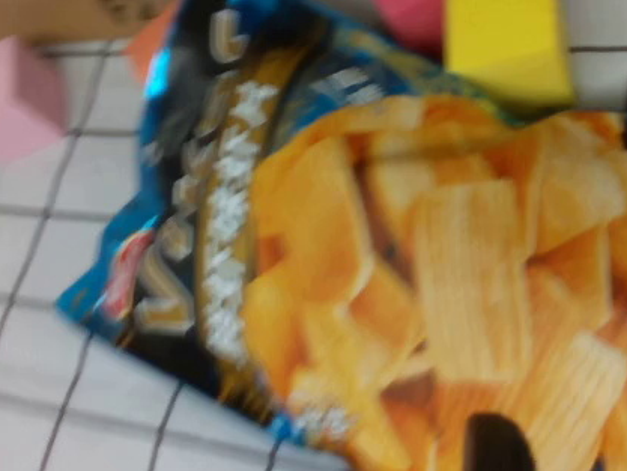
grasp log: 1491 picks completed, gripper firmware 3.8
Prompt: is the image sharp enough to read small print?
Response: No, the whole shot is blurry and the small lettering can't be made out.

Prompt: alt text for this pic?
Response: A blue and black snack bag with chips pictured on it lies on a white surface with dark grid lines, near some colored blocks.

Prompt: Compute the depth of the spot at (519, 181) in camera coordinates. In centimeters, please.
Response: 24.3 cm.

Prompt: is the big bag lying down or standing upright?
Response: lying down

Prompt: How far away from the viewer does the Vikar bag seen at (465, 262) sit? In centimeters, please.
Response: 24.3 cm.

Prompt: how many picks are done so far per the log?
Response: 1491 picks

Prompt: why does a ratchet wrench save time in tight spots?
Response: It turns the fastener one way and swings back freely, so you don't have to lift it off and reseat it each stroke.

